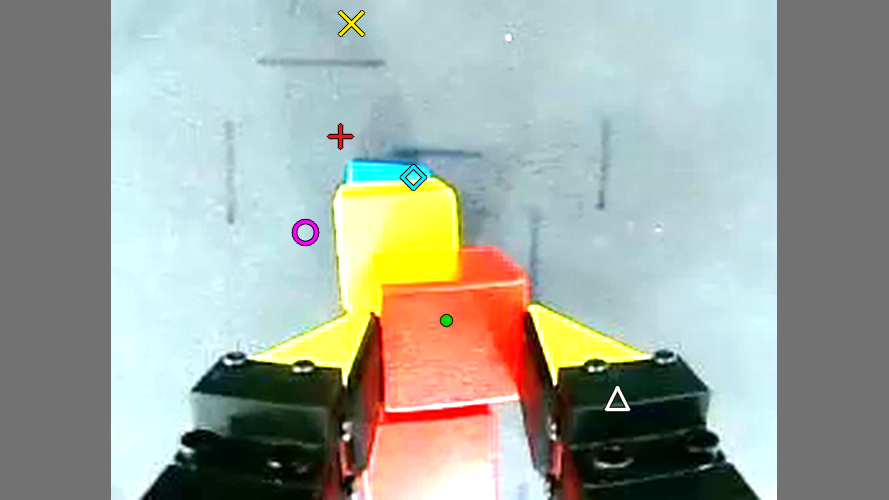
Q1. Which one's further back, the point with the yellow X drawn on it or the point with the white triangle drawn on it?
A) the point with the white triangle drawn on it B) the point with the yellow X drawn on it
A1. B) the point with the yellow X drawn on it

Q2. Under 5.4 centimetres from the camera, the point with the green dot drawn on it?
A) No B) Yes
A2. A) No

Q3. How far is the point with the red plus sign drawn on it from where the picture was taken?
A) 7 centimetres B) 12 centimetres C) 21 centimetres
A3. C) 21 centimetres

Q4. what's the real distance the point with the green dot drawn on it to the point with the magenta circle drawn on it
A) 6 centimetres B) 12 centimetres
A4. B) 12 centimetres

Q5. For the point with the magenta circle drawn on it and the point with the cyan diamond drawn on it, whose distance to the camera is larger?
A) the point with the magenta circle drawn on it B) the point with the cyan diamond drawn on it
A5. A) the point with the magenta circle drawn on it

